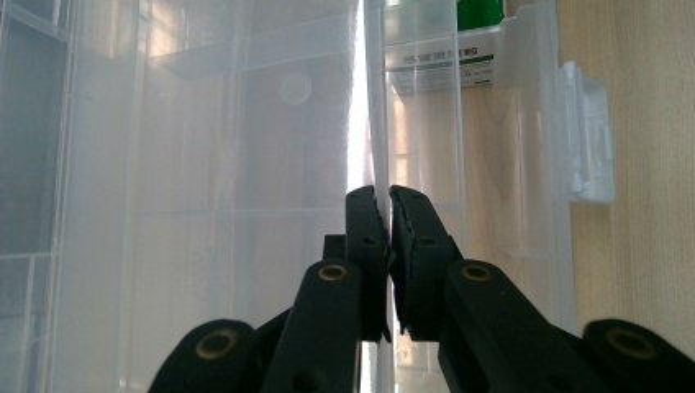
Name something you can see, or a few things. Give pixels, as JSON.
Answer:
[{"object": "box", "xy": [372, 99]}]

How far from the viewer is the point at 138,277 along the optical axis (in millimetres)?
241

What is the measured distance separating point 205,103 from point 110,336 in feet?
0.573

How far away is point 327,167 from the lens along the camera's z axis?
0.654 ft

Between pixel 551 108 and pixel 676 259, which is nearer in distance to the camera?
pixel 551 108

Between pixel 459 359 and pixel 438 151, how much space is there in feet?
0.741

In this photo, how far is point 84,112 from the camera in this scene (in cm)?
26.0

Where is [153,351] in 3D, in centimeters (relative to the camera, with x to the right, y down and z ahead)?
(-13.0, 10.4, 23.5)

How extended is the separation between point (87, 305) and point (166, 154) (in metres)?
0.125

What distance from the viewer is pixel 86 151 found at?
259mm

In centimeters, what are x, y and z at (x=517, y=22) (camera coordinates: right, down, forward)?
(8.9, -9.2, 18.6)

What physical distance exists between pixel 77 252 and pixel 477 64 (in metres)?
0.312

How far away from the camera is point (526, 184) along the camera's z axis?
25.6 centimetres

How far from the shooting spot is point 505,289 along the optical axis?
0.068m

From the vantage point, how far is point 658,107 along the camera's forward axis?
0.768 ft

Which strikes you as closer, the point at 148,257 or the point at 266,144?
the point at 266,144

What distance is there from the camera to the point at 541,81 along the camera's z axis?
176 millimetres

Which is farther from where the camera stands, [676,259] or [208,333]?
[676,259]
